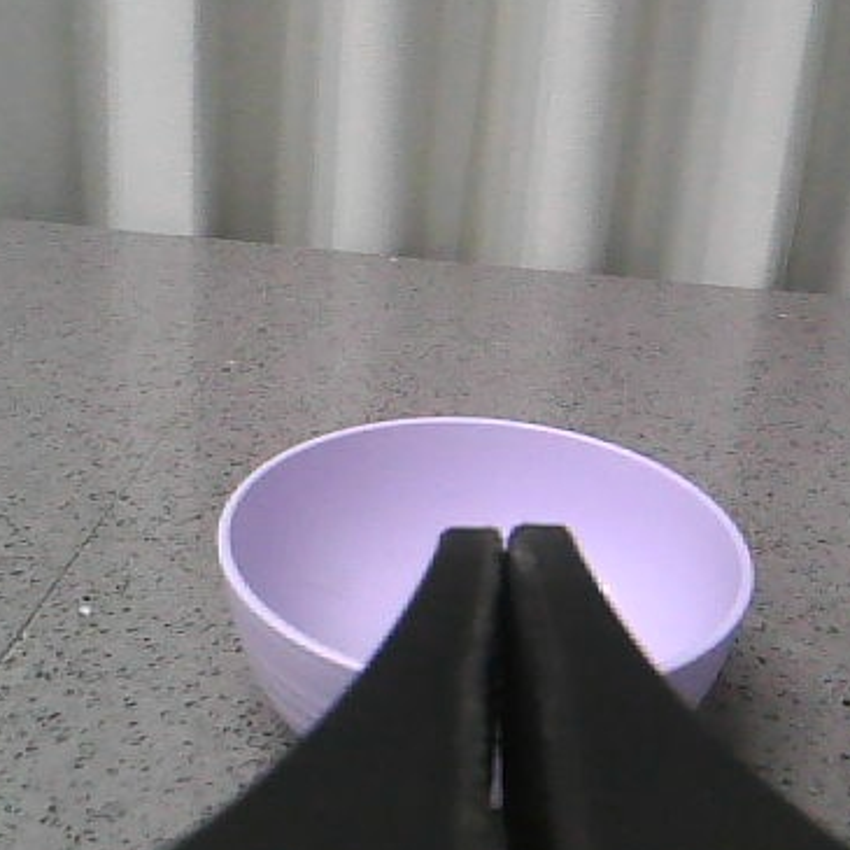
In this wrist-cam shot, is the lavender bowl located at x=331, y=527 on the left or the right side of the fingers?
Left

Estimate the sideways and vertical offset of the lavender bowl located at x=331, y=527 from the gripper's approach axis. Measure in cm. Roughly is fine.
Left by 5 centimeters, down by 10 centimeters

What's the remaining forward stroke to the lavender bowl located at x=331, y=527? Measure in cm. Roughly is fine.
19 centimeters

